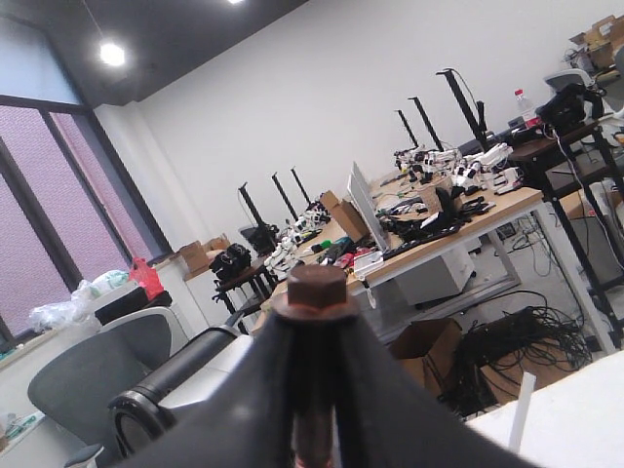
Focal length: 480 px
I want to know how far point 216,206 is from the camera.
Roughly 5.36m.
Check whether the distance from the camera to point 171,97 exceeds 9m. (Y/N)
N.
the depth at point 123,167?
Roughly 5.04m.
Calculate the distance from point 194,260 to point 171,97.
Roughly 1.85m.
How far is point 390,214 away from point 123,167?
Roughly 3.52m.
